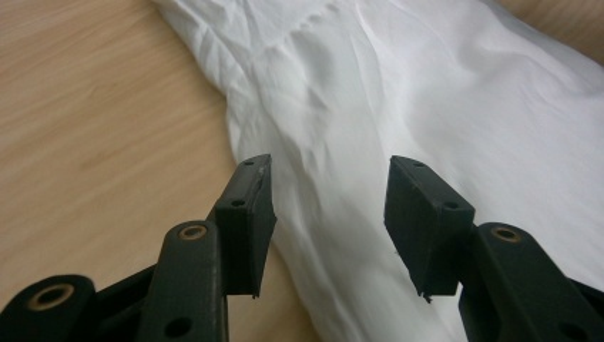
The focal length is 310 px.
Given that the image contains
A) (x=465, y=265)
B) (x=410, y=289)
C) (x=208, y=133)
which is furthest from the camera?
(x=208, y=133)

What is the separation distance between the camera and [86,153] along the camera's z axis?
0.190 meters

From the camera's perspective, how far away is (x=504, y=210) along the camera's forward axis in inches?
6.57

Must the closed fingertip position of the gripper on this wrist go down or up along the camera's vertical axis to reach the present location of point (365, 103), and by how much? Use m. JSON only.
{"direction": "up", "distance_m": 0.052}

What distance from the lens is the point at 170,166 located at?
18.6cm

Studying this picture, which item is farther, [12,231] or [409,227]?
[12,231]

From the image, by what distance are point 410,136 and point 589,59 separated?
170mm

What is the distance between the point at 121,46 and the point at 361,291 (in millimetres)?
258

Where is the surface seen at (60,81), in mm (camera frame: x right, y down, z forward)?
(-178, -66, 226)

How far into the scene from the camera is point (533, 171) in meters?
0.179

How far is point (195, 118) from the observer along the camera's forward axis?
20.6cm

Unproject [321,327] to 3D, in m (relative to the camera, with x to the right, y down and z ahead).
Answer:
(0.008, 0.069, 0.137)

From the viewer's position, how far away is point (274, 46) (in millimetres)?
224

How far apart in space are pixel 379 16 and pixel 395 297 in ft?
0.710

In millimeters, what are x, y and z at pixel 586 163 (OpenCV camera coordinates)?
(167, -5, 181)

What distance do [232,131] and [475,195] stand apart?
0.148m

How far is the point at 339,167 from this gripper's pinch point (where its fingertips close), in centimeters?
6.2

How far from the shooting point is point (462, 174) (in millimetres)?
181

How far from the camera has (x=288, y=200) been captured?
0.170m

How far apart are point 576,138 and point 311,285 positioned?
0.187 meters

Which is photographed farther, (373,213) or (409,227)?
(373,213)

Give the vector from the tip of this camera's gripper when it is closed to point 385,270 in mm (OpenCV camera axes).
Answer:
(29, 39, 31)

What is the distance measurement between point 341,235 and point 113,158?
145 millimetres

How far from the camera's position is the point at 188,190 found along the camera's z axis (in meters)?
0.177

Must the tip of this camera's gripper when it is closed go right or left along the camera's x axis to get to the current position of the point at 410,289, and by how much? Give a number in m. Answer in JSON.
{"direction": "right", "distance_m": 0.040}

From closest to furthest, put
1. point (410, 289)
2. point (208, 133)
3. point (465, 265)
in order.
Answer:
point (465, 265)
point (410, 289)
point (208, 133)

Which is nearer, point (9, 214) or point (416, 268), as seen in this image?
point (416, 268)
